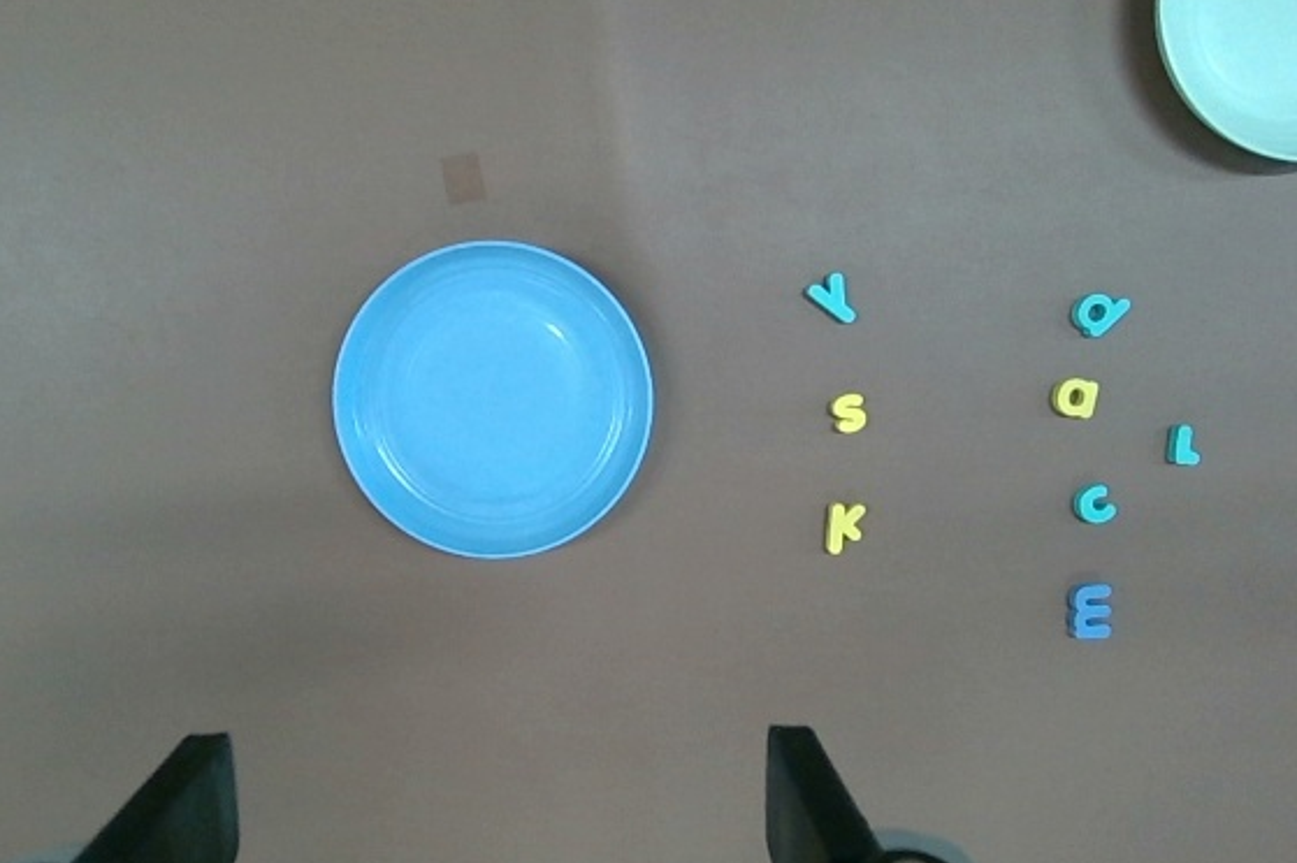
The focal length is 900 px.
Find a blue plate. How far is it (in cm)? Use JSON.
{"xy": [493, 400], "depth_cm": 57.4}
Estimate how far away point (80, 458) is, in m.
0.580
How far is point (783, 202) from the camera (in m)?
0.568
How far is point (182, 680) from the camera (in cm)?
59.6
